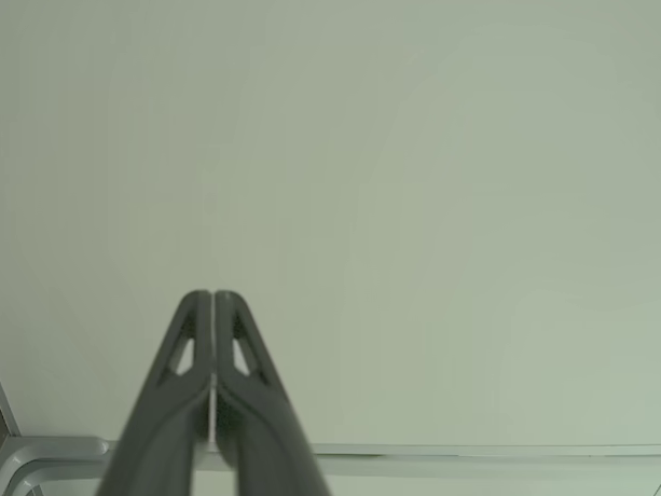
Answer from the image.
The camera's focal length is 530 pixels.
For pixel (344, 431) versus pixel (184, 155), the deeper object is pixel (344, 431).
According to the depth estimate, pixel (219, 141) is 62.0cm from the camera.
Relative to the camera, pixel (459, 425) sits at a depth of 91.8cm.
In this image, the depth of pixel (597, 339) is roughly 83.0cm.
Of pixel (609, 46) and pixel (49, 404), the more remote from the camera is pixel (49, 404).
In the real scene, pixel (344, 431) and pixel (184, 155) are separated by 54.9cm, point to point.
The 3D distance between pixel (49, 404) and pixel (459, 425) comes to 69.0cm.
